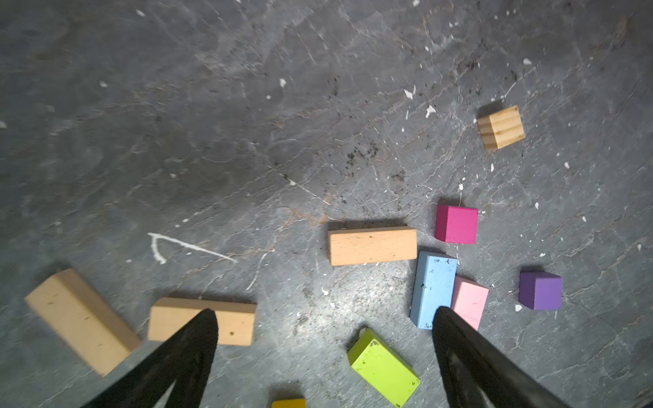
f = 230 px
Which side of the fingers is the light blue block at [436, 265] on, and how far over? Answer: Looks like 9.8 cm to the right.
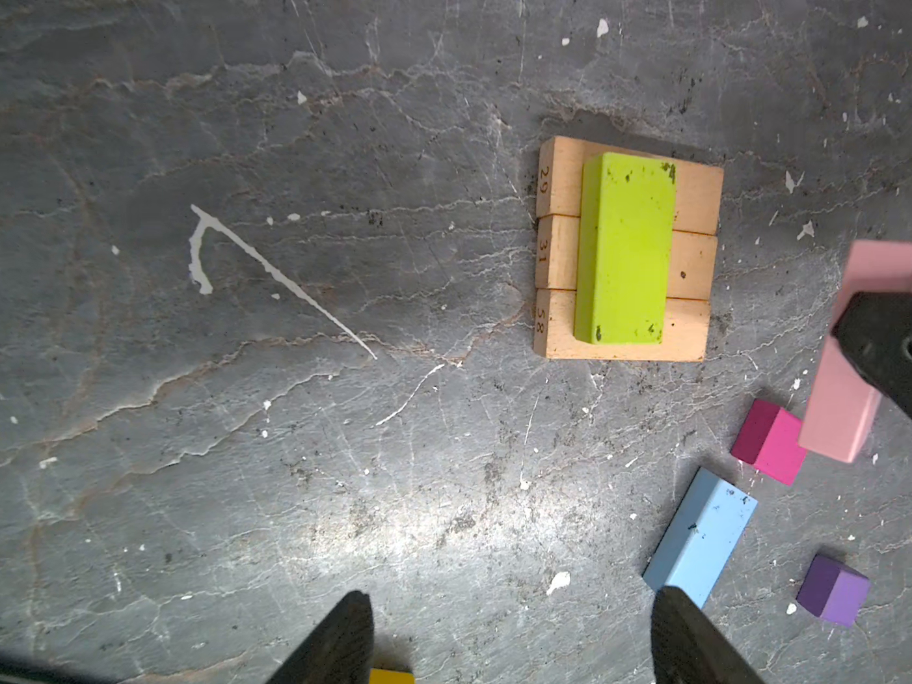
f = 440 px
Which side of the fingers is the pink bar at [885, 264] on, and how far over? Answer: Looks like 10.3 cm to the right.
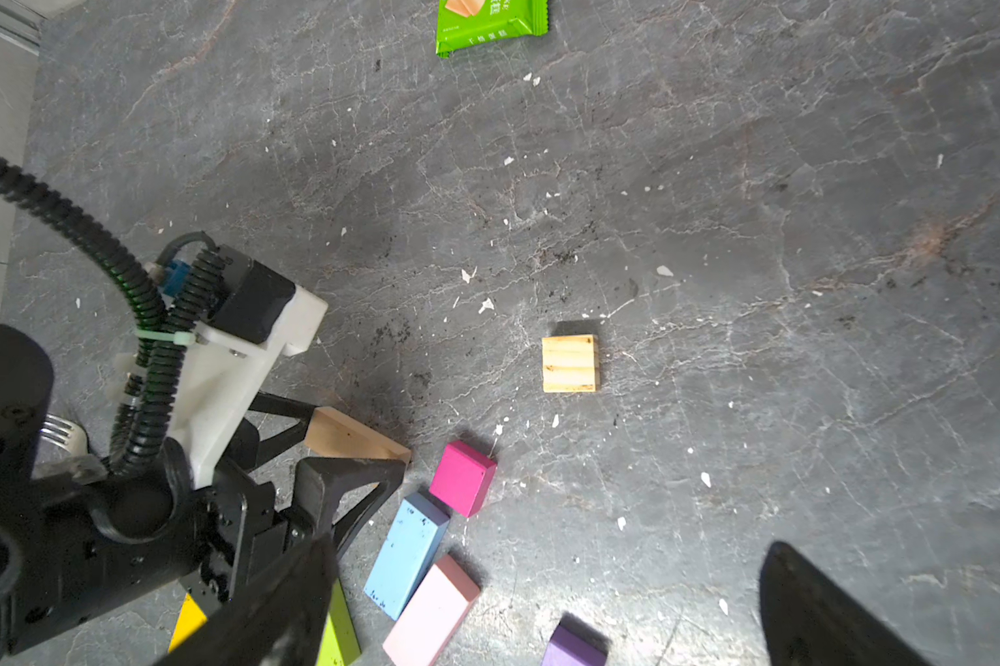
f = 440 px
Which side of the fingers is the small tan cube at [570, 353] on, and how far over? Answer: Looks like 1.5 cm to the right.
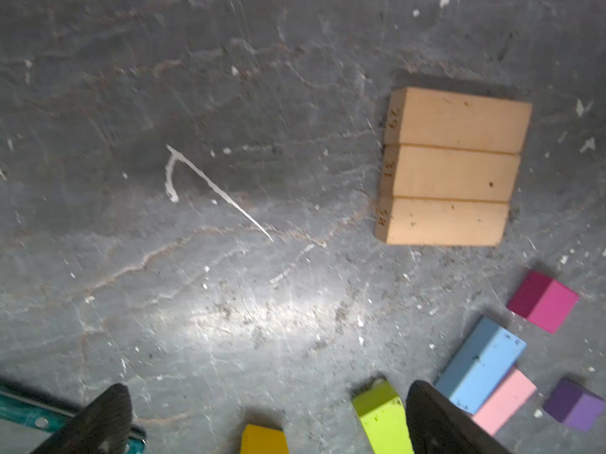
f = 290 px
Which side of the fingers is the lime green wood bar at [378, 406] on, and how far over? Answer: Looks like 7.3 cm to the right.
